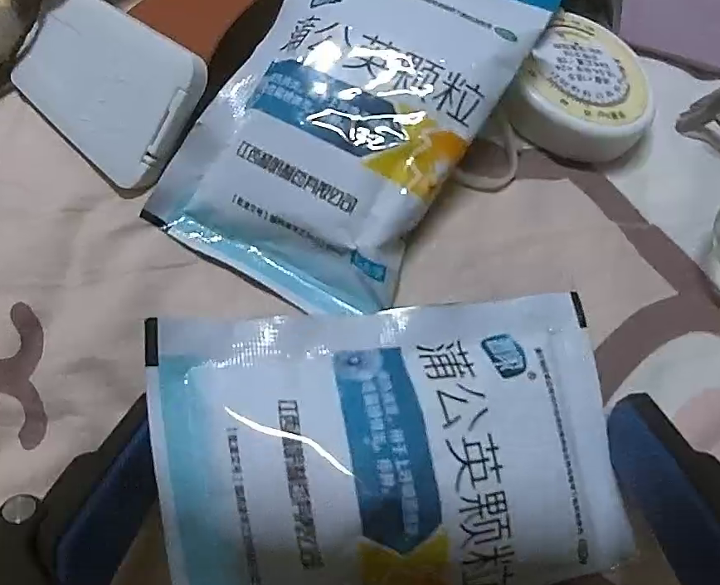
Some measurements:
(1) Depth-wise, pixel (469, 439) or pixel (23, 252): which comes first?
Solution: pixel (469, 439)
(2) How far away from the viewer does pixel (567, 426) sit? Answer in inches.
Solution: 3.8
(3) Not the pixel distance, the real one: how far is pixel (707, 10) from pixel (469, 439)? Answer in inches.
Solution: 6.8
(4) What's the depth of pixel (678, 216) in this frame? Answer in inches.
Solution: 4.9
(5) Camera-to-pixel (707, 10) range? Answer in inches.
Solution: 5.3
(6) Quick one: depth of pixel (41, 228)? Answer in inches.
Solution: 4.7
